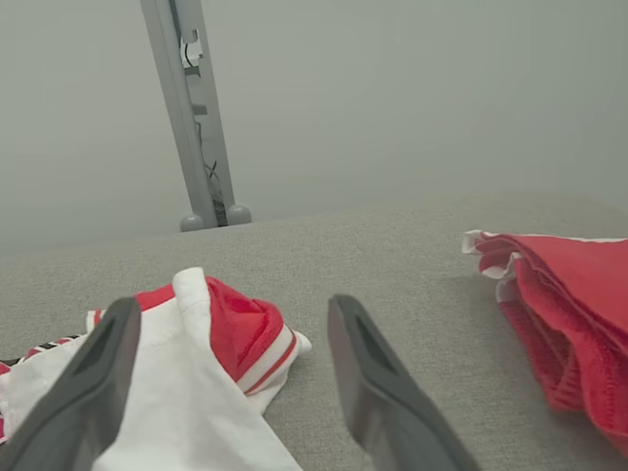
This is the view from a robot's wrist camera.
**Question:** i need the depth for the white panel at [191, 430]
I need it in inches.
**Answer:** about 7.3 in

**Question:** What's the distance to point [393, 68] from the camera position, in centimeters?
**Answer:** about 68.5 cm

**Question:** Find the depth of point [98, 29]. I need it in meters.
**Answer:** about 0.589 m

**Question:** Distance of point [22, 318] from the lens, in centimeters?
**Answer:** about 32.3 cm

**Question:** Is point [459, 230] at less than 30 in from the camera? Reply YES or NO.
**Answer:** YES

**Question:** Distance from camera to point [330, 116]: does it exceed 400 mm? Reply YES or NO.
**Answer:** YES

